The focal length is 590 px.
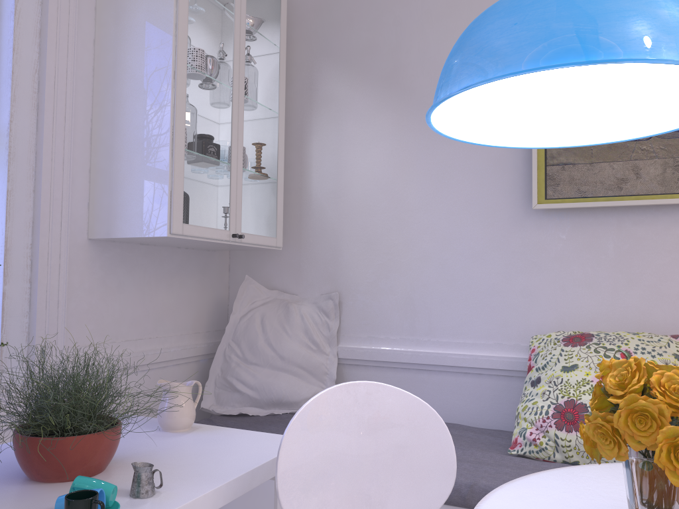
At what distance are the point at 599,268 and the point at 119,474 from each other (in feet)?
6.29

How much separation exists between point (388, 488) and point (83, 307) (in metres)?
1.42

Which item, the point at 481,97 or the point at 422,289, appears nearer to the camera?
the point at 481,97

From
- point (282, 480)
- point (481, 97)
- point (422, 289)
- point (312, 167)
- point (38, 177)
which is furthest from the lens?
point (312, 167)

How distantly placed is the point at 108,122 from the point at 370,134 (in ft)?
3.89

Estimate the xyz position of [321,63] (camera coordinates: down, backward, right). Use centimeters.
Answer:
(-96, -295, -9)

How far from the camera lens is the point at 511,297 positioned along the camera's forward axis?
2.52 m

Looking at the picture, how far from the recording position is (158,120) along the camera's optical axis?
2.14 metres

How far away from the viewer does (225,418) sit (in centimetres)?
255

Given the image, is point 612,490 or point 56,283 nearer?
point 612,490

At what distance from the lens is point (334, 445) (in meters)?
1.36

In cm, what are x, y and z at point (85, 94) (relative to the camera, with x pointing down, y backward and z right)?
(-61, -225, -97)

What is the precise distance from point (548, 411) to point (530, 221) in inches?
33.4

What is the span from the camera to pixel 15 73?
2.02 m

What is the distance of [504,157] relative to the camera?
256cm

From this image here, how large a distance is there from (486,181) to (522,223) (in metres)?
0.24

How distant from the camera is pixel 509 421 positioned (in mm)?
2495

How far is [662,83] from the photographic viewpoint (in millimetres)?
1253

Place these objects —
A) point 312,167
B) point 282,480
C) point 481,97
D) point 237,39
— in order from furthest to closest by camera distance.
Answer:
point 312,167 > point 237,39 > point 481,97 > point 282,480

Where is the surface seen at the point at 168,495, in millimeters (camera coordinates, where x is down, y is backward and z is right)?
(513, -1252, -365)

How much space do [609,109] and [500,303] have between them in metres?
1.30

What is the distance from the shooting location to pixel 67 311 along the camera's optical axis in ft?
7.11

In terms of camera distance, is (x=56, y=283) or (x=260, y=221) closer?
(x=56, y=283)
